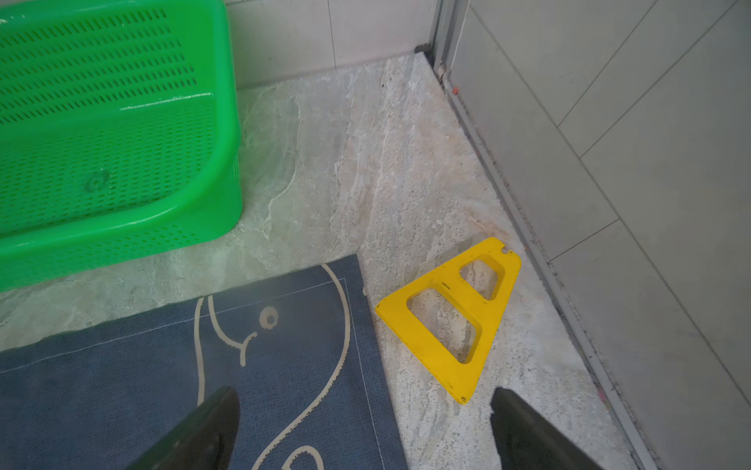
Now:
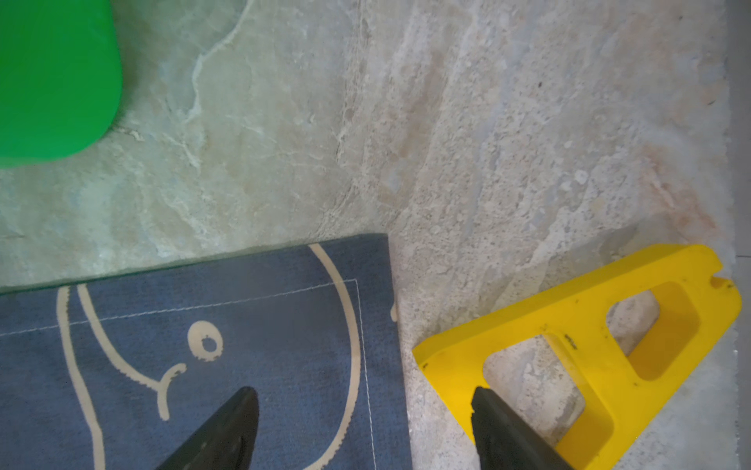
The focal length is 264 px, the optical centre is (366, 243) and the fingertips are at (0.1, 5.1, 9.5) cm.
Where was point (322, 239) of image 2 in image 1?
[325, 262]
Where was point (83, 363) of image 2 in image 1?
[202, 337]
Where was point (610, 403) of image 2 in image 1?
[476, 315]
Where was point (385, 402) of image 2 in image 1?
[365, 339]
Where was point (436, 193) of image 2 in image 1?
[376, 236]
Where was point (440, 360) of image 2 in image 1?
[385, 302]
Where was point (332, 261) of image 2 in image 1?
[331, 270]
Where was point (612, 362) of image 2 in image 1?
[469, 292]
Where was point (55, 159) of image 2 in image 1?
[205, 242]
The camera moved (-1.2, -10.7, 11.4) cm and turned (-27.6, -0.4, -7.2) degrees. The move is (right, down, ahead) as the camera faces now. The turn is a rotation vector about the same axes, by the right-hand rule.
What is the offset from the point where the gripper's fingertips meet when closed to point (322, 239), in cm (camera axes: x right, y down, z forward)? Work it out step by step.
Same point in image 1: (325, 262)
Lens distortion: small
With the camera's turn undone = (325, 262) rotated by (27.6, 0.4, 7.2) degrees = (330, 123)
Shift in y = 123 − 239 = -116 px
Pixels from centre = 123 − 243 = -120 px
Depth = (focal length × move down − pixels from centre × move ahead) / shift = (264 × (-10.7) − (-120) × 11.4) / (-116) = (-2824.8 − (-1368)) / (-116) = -1456.8 / (-116) = 12.6 cm
Right of the camera = (x − centre x) × depth / focal length = (322 − 366) × 12.6 / 264 = -2.1 cm
Down from the camera = (y − centre y) × depth / focal length = (239 − 243) × 12.6 / 264 = -0.2 cm
Offset = (right, down, depth) − fingertips = (-2.1, -0.2, 12.6) − (0.1, 5.1, 9.5) = (-2.2, -5.3, 3.1) cm
Is that point where the fingertips would close? no
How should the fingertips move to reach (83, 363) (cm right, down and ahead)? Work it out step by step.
Same point in image 1: (202, 337)
Lens distortion: small
With the camera's turn undone = (202, 337) rotated by (27.6, 0.4, 7.2) degrees = (208, 186)
Shift in y = 186 − 363 = -177 px
Pixels from centre = 186 − 243 = -57 px
Depth = (focal length × move down − pixels from centre × move ahead) / shift = (264 × (-10.7) − (-57) × 11.4) / (-177) = (-2824.8 − (-649.8)) / (-177) = -2175 / (-177) = 12.3 cm
Right of the camera ≈ -13.3 cm
Down from the camera ≈ 5.2 cm
Offset = (right, down, depth) − fingertips = (-13.3, 5.2, 12.3) − (0.1, 5.1, 9.5) = (-13.4, 0.1, 2.8) cm
Is that point where the fingertips would close? no
